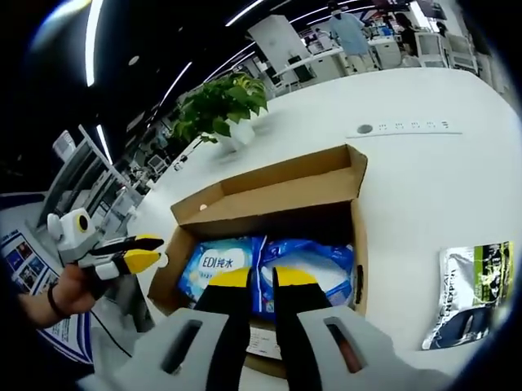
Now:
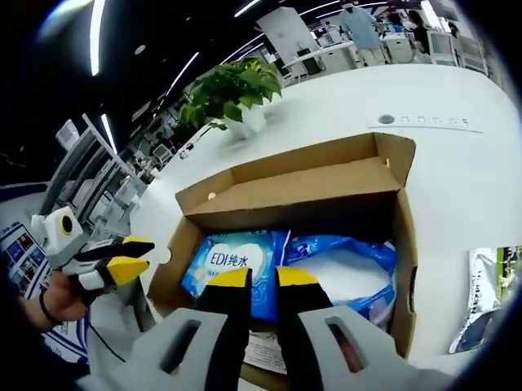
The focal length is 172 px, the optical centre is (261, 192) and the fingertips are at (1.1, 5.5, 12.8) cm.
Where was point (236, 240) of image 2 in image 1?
[224, 246]
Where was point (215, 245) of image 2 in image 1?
[206, 250]
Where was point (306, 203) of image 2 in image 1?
[278, 212]
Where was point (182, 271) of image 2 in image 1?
[178, 274]
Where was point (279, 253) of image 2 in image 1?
[257, 255]
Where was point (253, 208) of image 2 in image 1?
[238, 217]
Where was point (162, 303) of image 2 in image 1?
[161, 301]
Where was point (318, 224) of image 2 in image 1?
[289, 230]
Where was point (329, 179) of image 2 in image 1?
[300, 191]
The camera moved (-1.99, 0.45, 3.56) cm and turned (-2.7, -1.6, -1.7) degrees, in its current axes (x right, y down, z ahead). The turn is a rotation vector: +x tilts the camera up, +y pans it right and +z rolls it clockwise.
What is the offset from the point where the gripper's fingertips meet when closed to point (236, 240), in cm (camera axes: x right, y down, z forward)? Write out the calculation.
Same point in image 1: (224, 246)
Lens distortion: small
Corrected for the turn = (224, 246) rotated by (2.7, 1.6, 1.7) degrees = (228, 236)
Disparity in x = 228 − 236 = -8 px, too small to triangulate
Estimated depth ≈ 22.2 cm
Right of the camera ≈ -3.3 cm
Down from the camera ≈ 6.4 cm
From the fingertips = (right, down, depth) − fingertips = (-3.3, 6.4, 22.2) − (1.1, 5.5, 12.8) = (-4.4, 0.9, 9.4) cm
Is that point where the fingertips would close? no
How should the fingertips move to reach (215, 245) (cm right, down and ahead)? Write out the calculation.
Same point in image 1: (206, 250)
Lens distortion: small
Corrected for the turn = (206, 250) rotated by (2.7, 1.6, 1.7) degrees = (210, 239)
Disparity in y = 239 − 245 = -6 px, too small to triangulate
Estimated depth ≈ 24.4 cm
Right of the camera ≈ -6.9 cm
Down from the camera ≈ 8.0 cm
From the fingertips = (right, down, depth) − fingertips = (-6.9, 8.0, 24.4) − (1.1, 5.5, 12.8) = (-8.0, 2.5, 11.6) cm
Is that point where the fingertips would close? no
